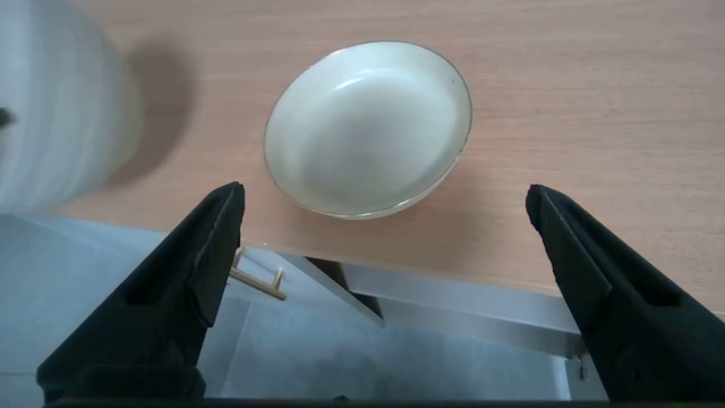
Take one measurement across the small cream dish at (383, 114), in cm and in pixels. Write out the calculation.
Actual span ≈ 13.2 cm
Edge pixels: (296, 202), (441, 57)
Apparent span = sqrt((441 - 296)^2 + (202 - 57)^2) = 205 px
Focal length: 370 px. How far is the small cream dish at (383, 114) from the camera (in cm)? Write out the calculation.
Distance = focal length * actual span / apparent span = 370 * 13.2 / 205 = 23.8 cm
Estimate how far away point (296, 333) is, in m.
1.012
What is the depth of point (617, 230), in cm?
19.0
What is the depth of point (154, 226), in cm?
26.3
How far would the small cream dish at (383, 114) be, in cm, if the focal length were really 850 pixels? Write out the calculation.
Distance = focal length * actual span / apparent span = 850 * 13.2 / 205 = 54.7 cm
